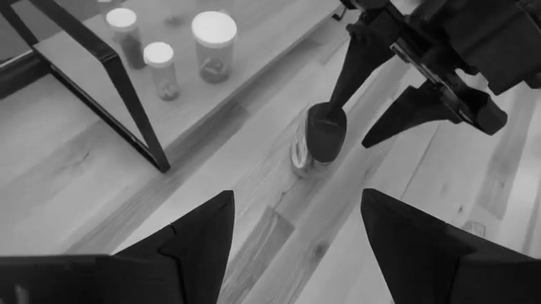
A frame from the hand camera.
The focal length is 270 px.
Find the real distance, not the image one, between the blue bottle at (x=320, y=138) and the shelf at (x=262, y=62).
around 14.5 centimeters
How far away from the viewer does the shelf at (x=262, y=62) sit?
around 35.5 centimeters
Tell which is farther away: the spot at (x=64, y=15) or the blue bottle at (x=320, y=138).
the blue bottle at (x=320, y=138)
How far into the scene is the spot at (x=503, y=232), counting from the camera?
around 36.4 centimeters
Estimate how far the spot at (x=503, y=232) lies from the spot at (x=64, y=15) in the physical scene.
around 51.6 centimeters
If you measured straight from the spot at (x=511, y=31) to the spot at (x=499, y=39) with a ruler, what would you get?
around 0.6 centimeters
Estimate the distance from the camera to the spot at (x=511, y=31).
around 15.0 centimeters
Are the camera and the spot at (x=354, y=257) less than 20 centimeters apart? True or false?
false
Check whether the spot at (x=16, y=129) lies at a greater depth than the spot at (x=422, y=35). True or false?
true
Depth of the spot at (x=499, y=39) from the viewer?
around 15.4 centimeters
